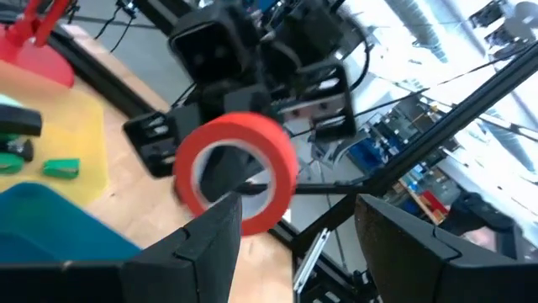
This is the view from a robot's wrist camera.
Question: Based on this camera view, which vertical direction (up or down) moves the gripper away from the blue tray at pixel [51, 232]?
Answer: Up

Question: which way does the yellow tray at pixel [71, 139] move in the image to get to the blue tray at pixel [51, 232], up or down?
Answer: Down

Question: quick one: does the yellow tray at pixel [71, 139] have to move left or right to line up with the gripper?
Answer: Right

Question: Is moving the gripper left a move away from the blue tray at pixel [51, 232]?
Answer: No

